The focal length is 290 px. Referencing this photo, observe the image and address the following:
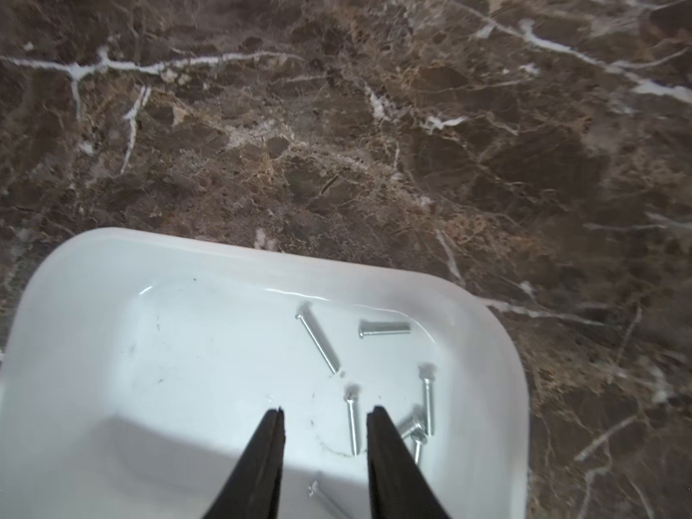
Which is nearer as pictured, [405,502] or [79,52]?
[405,502]

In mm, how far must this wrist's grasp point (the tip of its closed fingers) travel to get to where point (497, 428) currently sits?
94

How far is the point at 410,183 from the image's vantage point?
0.688ft

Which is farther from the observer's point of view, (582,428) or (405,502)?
(582,428)

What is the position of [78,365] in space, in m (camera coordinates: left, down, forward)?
(0.161, 0.059, 0.161)

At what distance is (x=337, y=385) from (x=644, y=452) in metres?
0.180

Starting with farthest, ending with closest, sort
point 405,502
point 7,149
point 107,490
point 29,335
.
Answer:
point 7,149, point 107,490, point 29,335, point 405,502

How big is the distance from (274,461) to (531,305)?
0.601 ft

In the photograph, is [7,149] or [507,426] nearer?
[507,426]

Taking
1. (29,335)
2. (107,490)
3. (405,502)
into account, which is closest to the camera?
(405,502)

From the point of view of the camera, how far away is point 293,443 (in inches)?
7.29

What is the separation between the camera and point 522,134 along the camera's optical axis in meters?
0.213

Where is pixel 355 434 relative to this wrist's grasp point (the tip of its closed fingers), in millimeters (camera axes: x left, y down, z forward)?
(-13, 52, 90)

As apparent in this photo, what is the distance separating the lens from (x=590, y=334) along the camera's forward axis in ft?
0.635

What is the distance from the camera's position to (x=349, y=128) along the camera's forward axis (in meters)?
0.217

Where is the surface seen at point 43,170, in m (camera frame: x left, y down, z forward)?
(0.249, -0.068, 0.219)

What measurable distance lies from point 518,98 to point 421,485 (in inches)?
9.34

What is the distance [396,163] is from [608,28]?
172 mm

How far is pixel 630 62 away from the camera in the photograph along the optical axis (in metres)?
0.218

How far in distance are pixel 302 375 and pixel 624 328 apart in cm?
20.1

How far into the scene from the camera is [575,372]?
19.1 centimetres

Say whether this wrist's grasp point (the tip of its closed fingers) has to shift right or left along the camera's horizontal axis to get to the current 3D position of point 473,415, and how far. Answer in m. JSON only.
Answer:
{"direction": "right", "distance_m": 0.079}

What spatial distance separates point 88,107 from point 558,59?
1.195 ft

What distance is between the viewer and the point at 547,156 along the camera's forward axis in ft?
0.689

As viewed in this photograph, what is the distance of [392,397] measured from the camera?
0.619 ft

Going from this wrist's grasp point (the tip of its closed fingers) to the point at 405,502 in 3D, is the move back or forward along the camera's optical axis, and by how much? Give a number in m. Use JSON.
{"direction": "back", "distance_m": 0.033}

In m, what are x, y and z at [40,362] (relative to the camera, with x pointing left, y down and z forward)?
(0.160, 0.050, 0.139)
